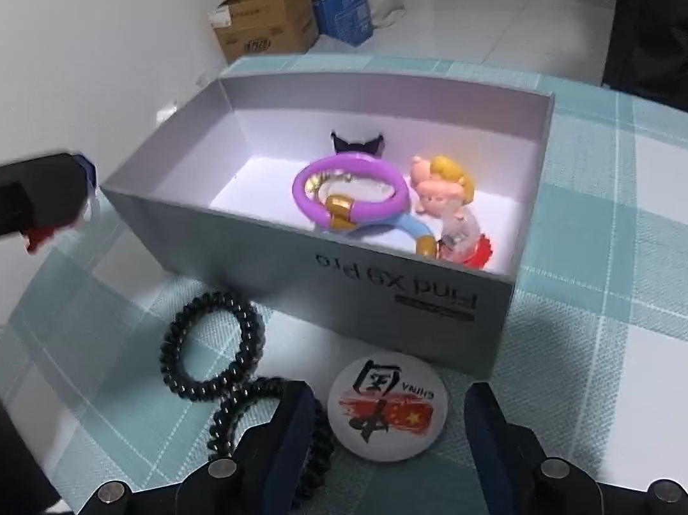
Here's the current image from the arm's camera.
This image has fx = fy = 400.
### How wide is the round white badge, so I know how far to open the claw? I need it in cm.
4.1 centimeters

### From where this photo was taken, how far away is the round white badge? I need it in cm.
13.1 centimeters

### How far apart are the round white badge seen at 386,403 and the box seen at 269,17 in real space, point to point? I need it in cm.
111.6 centimeters

